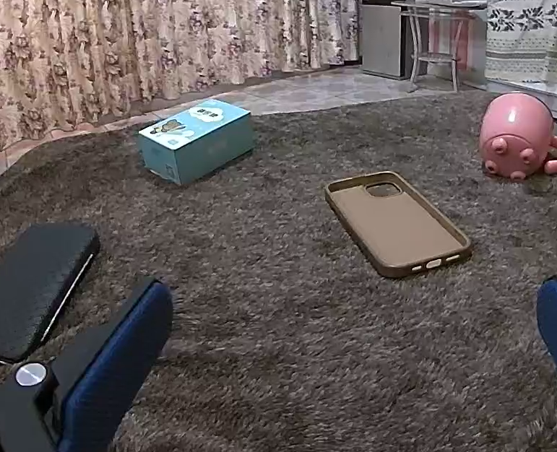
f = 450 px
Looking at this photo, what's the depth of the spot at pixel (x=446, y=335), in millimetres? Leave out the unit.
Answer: 249
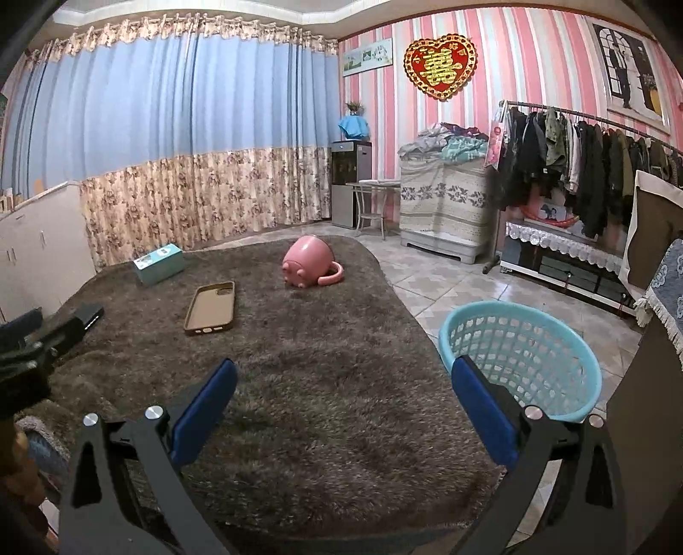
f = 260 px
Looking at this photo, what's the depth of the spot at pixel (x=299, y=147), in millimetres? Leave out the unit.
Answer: 2699
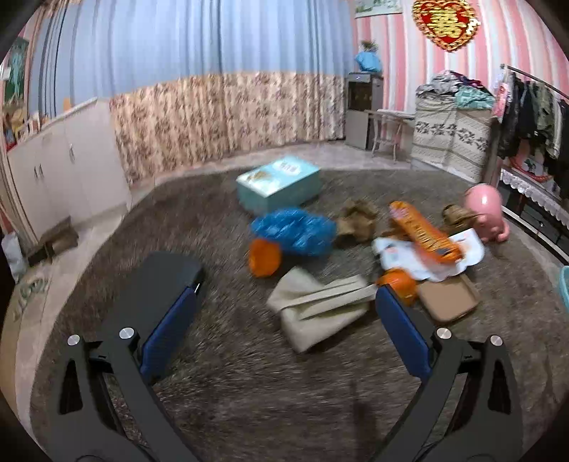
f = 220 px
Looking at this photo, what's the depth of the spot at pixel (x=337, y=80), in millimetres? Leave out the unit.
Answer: 2360
